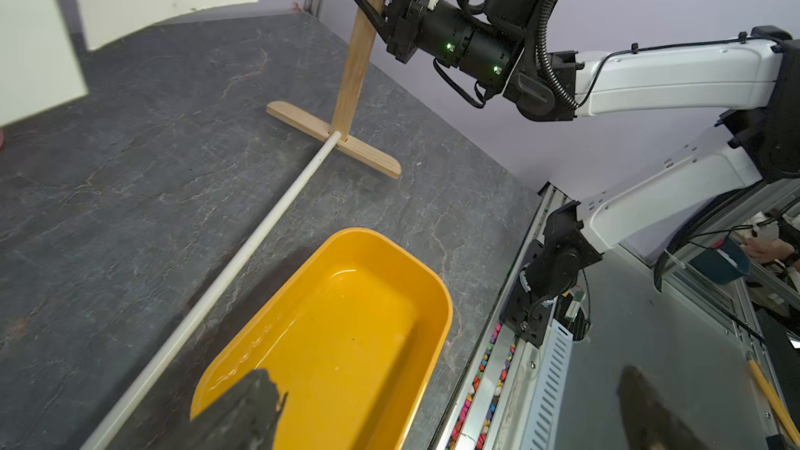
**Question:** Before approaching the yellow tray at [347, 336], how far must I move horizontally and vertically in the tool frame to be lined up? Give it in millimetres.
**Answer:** 104 millimetres to the left, then 230 millimetres down

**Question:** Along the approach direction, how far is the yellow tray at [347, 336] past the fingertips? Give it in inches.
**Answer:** About 8.8 inches

